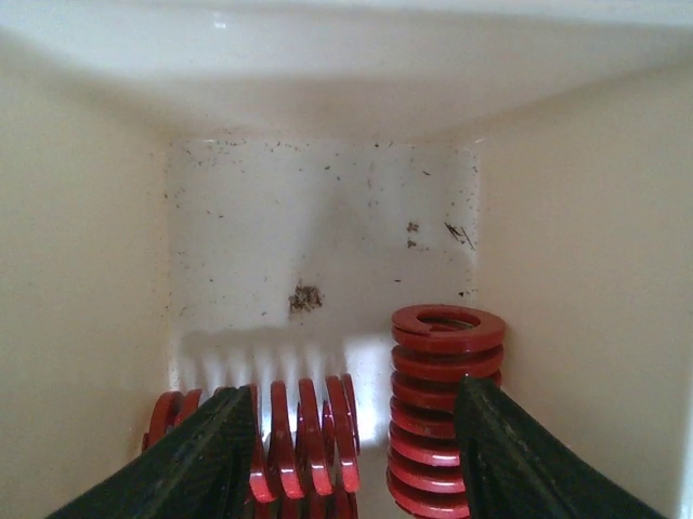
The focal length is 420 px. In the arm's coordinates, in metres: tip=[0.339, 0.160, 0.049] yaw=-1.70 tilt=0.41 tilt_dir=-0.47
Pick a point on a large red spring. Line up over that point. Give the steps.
Large red spring: pixel (446, 343)
Where the gripper would land: (334, 359)
Gap right in the image ≈ 0.027 m
Gap up in the image ≈ 0.010 m
Image right, in the arm's axes = (cos(yaw), sin(yaw)) = (cos(-1.70), sin(-1.70)) = (-0.129, -0.992)
Image up, in the arm's axes = (-sin(yaw), cos(yaw)) = (0.992, -0.129)
Move = gap right * image right + gap up * image up = 0.027 * (-0.129, -0.992) + 0.010 * (0.992, -0.129) = (0.006, -0.028) m
New position = tip + move = (0.339, 0.160) + (0.006, -0.028) = (0.345, 0.132) m
Distance to move = sqrt(0.006^2 + (-0.028)^2) = 0.029 m
Lined up before the move (within 0.02 m)? 0.029 >= 0.02, so no
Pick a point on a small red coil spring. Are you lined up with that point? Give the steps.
Small red coil spring: pixel (292, 473)
Where the gripper would land: (334, 359)
Gap right in the image ≈ -0.013 m
Gap up in the image ≈ -0.021 m
Image right, in the arm's axes = (cos(yaw), sin(yaw)) = (cos(-1.70), sin(-1.70)) = (-0.129, -0.992)
Image up, in the arm's axes = (-sin(yaw), cos(yaw)) = (0.992, -0.129)
Move = gap right * image right + gap up * image up = -0.013 * (-0.129, -0.992) + (-0.021) * (0.992, -0.129) = (-0.019, 0.016) m
New position = tip + move = (0.339, 0.160) + (-0.019, 0.016) = (0.320, 0.176) m
Distance to move = sqrt((-0.019)^2 + 0.016^2) = 0.025 m
Lined up (within 0.02 m)? 0.025 >= 0.02, so no
